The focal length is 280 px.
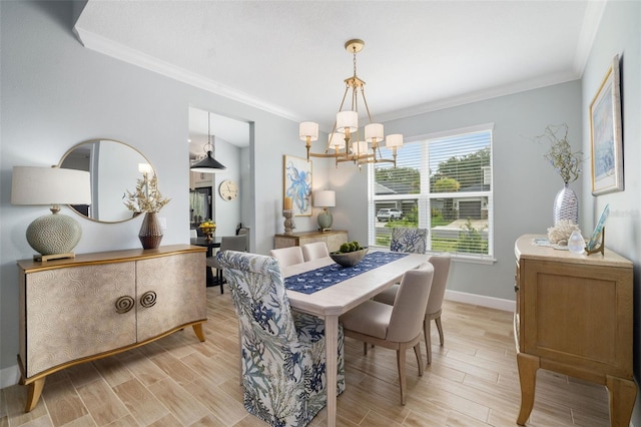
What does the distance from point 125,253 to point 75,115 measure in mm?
1225

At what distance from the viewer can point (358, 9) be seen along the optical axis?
2043mm

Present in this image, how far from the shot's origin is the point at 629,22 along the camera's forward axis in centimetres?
150

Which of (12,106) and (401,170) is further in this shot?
(401,170)

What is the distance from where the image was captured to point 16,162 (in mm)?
2078

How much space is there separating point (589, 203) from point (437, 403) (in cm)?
236

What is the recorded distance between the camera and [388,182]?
446 cm

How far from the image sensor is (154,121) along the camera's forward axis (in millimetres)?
2822

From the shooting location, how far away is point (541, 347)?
4.97 ft

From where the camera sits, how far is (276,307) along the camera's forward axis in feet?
4.80

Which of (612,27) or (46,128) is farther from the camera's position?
(46,128)

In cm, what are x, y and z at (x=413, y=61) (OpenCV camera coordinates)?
(93, -152, 278)

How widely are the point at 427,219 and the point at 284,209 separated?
2.09 m

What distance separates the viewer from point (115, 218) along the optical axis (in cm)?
255

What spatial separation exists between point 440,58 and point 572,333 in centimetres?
251

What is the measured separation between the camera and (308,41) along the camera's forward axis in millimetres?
2434

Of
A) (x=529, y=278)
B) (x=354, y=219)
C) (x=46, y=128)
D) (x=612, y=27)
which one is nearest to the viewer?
(x=529, y=278)

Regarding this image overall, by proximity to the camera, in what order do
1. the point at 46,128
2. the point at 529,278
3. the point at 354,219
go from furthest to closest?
the point at 354,219 → the point at 46,128 → the point at 529,278

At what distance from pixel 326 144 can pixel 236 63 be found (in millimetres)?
2489

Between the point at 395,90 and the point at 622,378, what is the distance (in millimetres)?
3211

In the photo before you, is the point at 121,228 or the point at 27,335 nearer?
the point at 27,335

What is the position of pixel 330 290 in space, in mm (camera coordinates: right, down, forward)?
(60, 487, 1768)

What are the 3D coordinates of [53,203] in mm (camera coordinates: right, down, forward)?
(-1918, -68, 1998)
